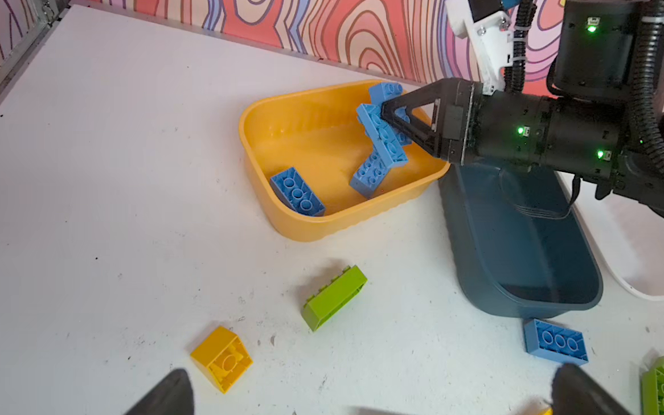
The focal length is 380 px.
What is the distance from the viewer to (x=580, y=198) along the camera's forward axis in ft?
1.923

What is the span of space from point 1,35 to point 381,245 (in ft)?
1.778

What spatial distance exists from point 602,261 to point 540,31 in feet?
1.234

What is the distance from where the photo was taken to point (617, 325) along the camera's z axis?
18.67 inches

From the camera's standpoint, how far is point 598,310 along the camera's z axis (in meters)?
0.480

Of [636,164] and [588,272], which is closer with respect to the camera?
[636,164]

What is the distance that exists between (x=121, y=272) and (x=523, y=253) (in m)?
0.463

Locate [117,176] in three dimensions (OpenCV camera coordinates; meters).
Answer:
(-0.222, -0.032, 0.424)

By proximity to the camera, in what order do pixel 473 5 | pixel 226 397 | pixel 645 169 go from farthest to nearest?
1. pixel 226 397
2. pixel 473 5
3. pixel 645 169

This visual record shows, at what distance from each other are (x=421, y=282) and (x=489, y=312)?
0.274 feet

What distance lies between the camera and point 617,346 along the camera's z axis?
45.8cm

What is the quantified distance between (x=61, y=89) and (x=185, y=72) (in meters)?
0.137

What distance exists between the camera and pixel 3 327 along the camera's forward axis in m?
0.337

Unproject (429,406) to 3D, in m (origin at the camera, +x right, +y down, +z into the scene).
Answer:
(0.096, 0.177, 0.376)

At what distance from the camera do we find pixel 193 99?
0.503 m

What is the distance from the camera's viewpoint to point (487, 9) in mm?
301

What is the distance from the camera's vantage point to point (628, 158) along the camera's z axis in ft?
0.803

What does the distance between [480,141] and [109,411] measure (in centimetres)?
35.7

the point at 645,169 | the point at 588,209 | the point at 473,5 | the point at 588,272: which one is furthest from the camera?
the point at 588,209

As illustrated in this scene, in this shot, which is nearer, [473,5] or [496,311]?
[473,5]

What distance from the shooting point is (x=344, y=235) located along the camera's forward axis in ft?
1.476

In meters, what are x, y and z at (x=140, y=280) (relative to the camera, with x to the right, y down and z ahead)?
(-0.173, 0.061, 0.376)

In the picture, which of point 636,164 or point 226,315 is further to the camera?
point 226,315
